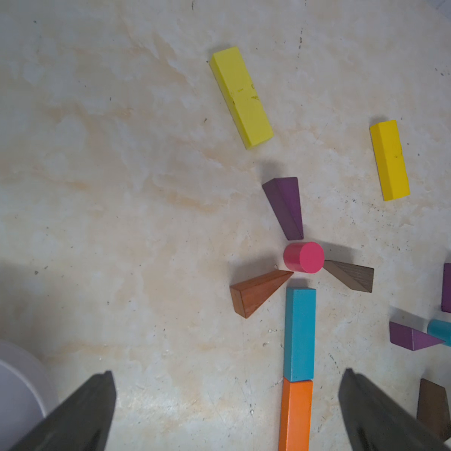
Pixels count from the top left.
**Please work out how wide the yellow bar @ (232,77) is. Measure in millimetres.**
32 mm.

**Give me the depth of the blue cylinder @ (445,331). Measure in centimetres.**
32.1 cm.

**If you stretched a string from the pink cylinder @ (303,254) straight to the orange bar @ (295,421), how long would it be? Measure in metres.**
0.163 m.

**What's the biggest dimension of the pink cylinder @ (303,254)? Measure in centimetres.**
4.0 cm.

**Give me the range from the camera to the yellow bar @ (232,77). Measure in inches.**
9.8 in.

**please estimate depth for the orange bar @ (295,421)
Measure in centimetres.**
26.2 cm.

